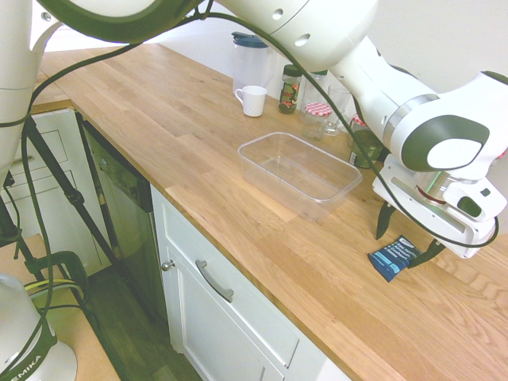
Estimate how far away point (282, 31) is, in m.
0.267
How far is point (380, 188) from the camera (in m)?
0.583
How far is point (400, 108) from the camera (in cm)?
40.6
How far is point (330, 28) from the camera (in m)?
0.253
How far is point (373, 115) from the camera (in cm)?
45.0
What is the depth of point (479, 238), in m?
0.454
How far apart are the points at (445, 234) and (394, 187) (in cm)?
11.0
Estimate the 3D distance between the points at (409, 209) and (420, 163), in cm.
17.8
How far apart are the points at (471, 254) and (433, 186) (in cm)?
12.0
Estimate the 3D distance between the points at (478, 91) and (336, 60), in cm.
21.8
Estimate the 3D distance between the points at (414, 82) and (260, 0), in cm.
28.0
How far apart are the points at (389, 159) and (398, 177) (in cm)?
3.9
